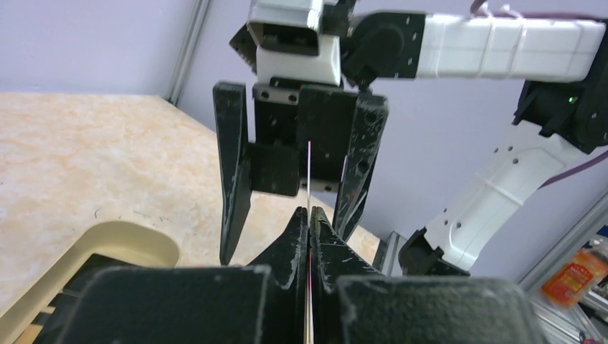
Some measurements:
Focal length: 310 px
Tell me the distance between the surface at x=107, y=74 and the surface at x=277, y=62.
67.4 centimetres
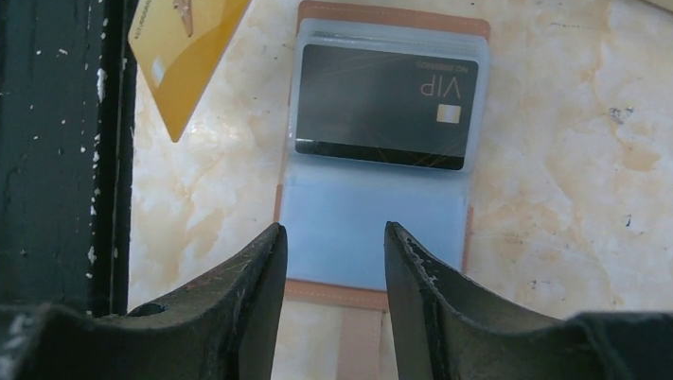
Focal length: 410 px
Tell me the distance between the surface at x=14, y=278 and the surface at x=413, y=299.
23.6 centimetres
